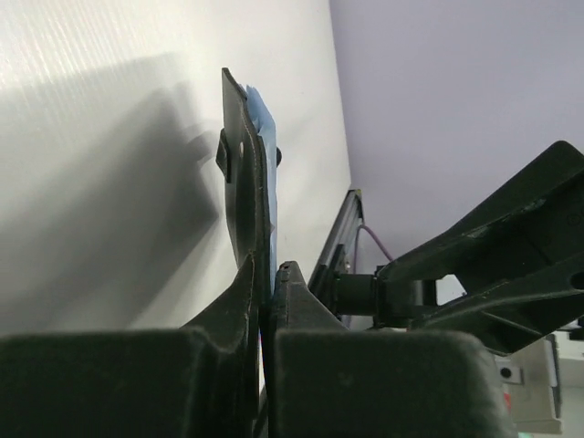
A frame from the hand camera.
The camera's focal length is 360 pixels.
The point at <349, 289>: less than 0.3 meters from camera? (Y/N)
N

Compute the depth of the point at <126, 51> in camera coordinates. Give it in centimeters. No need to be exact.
18 centimeters

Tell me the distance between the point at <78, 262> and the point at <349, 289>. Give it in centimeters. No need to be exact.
42 centimeters

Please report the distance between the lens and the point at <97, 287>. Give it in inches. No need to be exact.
6 inches

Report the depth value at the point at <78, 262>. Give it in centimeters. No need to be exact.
15 centimeters

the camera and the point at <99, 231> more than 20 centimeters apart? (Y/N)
N

